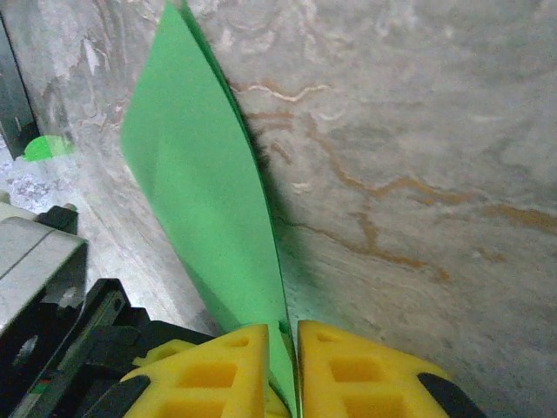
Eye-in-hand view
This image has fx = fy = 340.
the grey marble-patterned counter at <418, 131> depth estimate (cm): 5.9
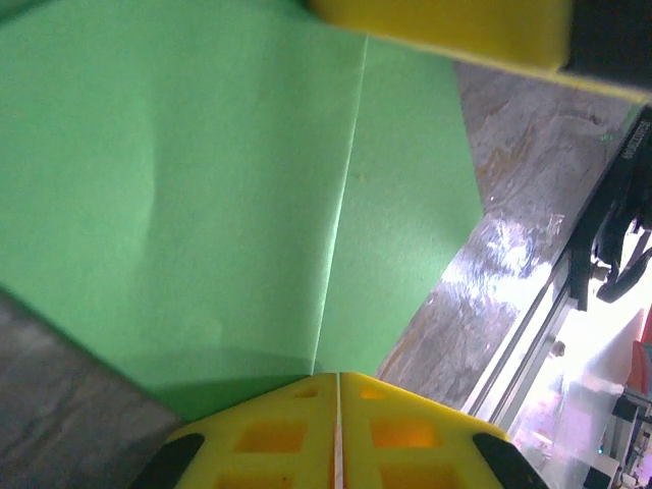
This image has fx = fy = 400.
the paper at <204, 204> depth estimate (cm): 6.2
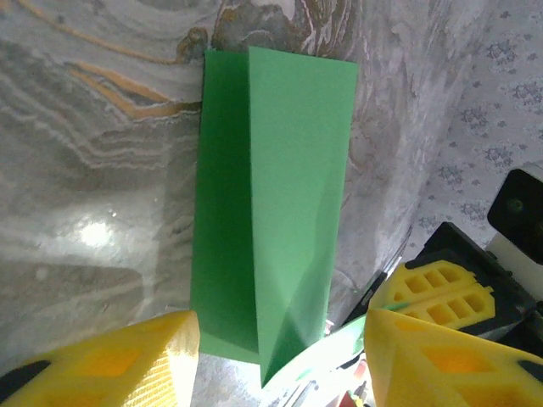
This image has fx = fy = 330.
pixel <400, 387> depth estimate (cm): 6.8
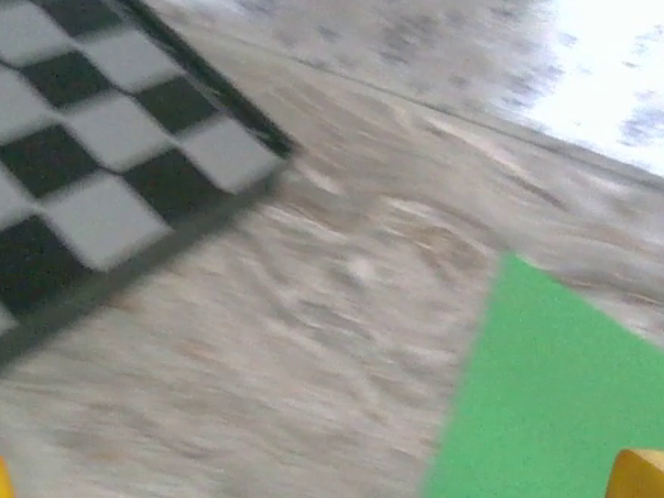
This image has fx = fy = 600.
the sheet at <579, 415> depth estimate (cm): 36.1
